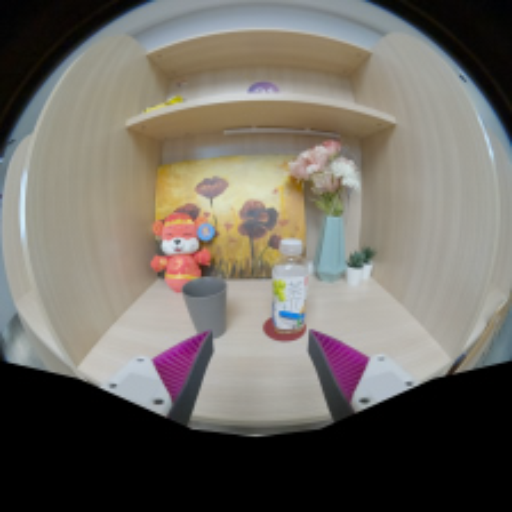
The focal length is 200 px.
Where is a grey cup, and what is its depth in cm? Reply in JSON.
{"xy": [204, 298], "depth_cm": 32.0}
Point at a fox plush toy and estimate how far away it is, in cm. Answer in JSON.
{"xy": [179, 236], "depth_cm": 52.4}
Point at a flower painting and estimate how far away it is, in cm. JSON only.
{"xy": [252, 204], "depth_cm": 60.7}
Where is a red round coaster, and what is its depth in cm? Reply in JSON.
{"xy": [268, 330], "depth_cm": 38.6}
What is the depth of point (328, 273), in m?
0.568
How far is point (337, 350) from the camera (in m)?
0.117
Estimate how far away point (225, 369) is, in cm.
29.0
